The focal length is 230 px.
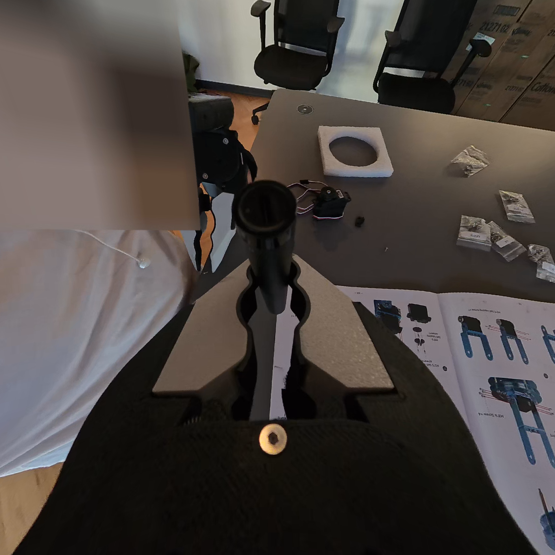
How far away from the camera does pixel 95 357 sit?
8.35 inches

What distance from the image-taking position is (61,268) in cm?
19.4

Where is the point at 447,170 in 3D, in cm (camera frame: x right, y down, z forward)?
(30.3, -19.1, 41.4)

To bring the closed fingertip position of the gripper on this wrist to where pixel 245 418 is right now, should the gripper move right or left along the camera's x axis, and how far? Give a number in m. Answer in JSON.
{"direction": "left", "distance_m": 0.031}

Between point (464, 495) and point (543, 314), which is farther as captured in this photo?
point (543, 314)

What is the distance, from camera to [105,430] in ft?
0.181

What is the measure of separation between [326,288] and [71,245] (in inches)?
8.83

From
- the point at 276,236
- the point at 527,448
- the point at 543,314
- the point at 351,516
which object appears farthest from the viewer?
the point at 543,314

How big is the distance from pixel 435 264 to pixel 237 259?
0.916 feet

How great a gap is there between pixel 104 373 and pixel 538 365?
0.468m

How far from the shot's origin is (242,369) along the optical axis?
0.070 metres

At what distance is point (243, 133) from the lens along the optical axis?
6.852ft

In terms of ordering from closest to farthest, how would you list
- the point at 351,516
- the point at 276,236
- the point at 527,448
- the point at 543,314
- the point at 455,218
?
1. the point at 351,516
2. the point at 276,236
3. the point at 527,448
4. the point at 543,314
5. the point at 455,218

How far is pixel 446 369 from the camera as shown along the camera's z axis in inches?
10.46

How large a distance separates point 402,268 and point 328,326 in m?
0.289

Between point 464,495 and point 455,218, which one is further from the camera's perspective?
point 455,218

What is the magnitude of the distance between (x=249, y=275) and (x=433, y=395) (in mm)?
81

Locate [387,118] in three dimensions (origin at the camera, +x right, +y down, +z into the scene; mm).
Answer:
(225, -324, 474)

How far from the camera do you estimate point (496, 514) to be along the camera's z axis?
0.043 meters

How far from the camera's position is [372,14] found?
1726 millimetres

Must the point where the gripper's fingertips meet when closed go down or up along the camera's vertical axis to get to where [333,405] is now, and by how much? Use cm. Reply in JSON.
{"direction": "down", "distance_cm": 4.6}

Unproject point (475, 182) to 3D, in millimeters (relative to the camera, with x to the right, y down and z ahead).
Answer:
(343, -164, 402)

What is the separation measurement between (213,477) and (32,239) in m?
0.234

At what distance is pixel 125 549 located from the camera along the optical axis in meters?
0.037

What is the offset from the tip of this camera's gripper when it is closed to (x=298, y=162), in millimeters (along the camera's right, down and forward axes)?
(39, -190, 257)

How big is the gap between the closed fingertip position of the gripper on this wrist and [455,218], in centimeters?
36.3

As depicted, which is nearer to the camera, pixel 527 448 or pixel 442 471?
pixel 442 471
